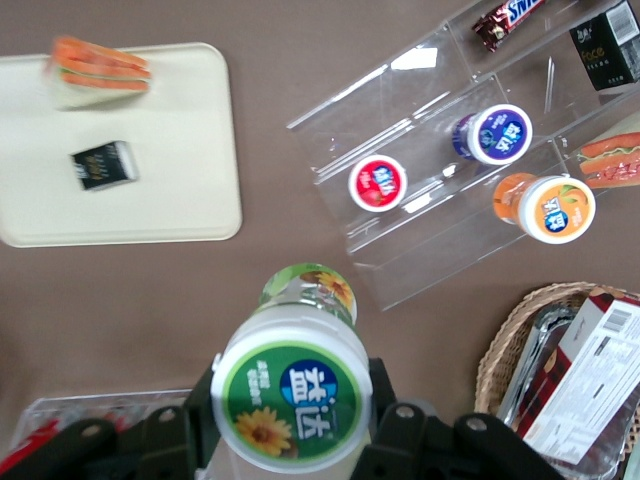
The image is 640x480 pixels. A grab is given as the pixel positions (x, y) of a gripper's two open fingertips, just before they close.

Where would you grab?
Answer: [[349, 207], [402, 155]]

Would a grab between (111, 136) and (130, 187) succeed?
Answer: Yes

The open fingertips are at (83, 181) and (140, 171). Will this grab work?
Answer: Yes

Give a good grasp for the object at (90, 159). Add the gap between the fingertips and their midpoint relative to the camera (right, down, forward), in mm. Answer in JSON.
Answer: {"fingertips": [[99, 140], [118, 191]], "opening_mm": 75, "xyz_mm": [-309, -107, 549]}

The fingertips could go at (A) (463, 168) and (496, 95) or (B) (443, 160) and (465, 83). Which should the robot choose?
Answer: A

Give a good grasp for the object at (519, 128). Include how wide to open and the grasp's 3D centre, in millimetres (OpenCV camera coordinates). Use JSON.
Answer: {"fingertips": [[489, 97], [491, 175]], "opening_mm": 77, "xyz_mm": [167, -104, 386]}

